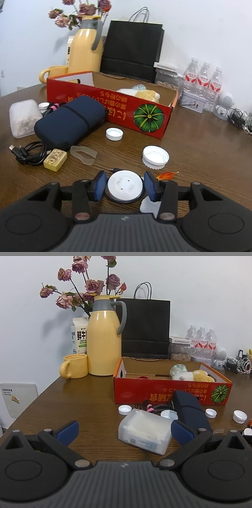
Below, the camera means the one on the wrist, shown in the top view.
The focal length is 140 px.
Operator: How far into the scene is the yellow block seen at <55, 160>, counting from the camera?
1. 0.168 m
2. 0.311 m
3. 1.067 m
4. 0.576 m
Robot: 1.
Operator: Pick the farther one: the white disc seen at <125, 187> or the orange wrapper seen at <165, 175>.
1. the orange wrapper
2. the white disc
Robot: 1.
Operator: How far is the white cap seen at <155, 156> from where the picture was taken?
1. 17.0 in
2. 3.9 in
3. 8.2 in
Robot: 3.
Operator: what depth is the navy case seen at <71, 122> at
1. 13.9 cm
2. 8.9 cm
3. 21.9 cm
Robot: 3.
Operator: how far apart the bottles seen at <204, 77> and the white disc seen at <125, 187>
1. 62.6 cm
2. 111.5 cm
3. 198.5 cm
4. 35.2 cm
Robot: 1.
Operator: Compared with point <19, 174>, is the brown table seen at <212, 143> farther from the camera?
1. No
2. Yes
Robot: 2.
